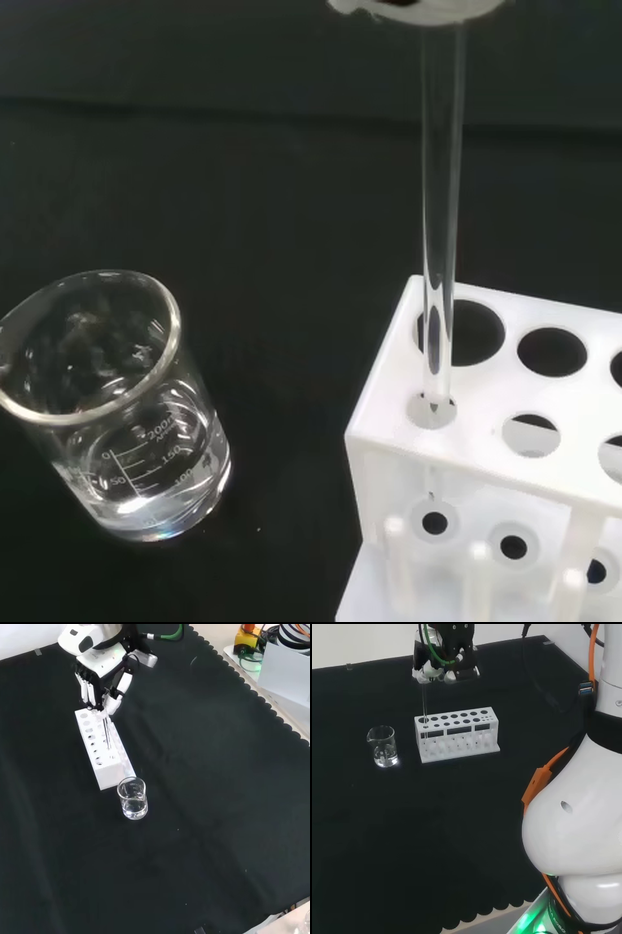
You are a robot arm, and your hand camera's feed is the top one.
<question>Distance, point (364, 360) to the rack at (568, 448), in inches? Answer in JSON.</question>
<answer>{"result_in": 5.7}</answer>
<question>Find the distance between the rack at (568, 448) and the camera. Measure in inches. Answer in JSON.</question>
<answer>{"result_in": 9.2}</answer>
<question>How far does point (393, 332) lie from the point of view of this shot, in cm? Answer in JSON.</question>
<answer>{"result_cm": 27.0}</answer>
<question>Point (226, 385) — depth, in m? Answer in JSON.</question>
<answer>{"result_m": 0.369}</answer>
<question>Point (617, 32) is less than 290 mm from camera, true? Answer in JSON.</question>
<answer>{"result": false}</answer>
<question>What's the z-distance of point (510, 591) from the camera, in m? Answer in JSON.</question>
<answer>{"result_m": 0.291}</answer>
